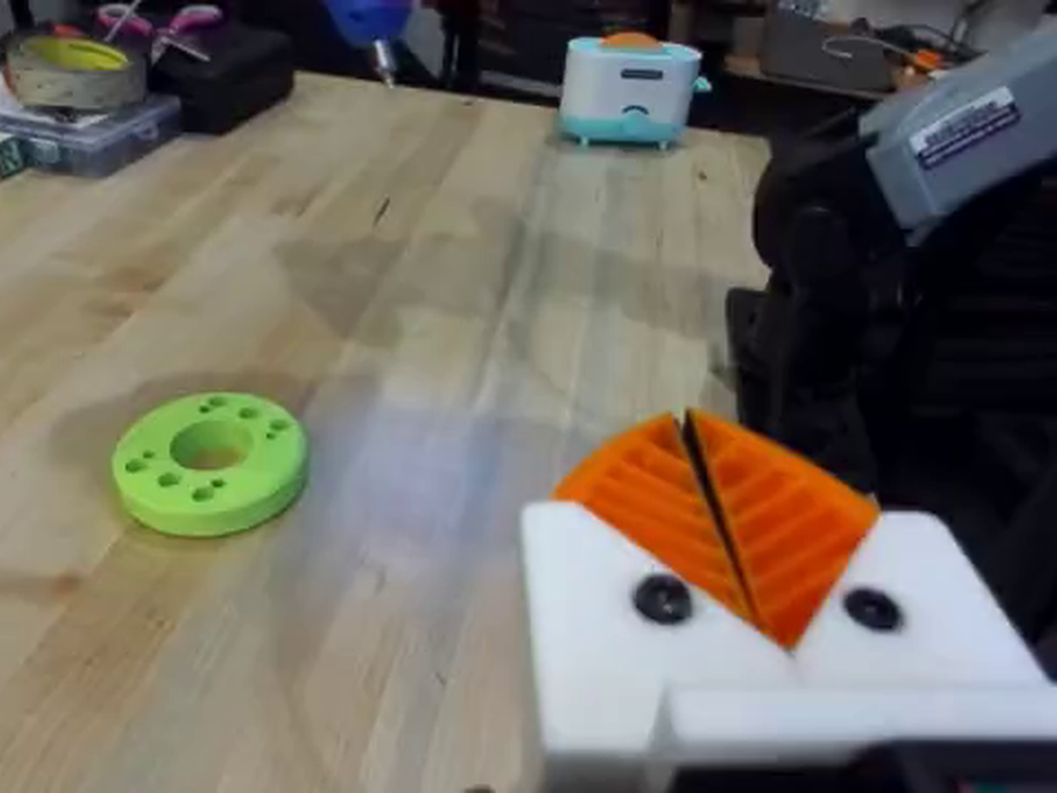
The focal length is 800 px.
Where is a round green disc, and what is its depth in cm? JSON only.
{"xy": [214, 452], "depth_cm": 40.3}
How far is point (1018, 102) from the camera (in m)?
0.367
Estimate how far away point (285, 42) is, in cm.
81.6
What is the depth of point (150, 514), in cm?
35.4
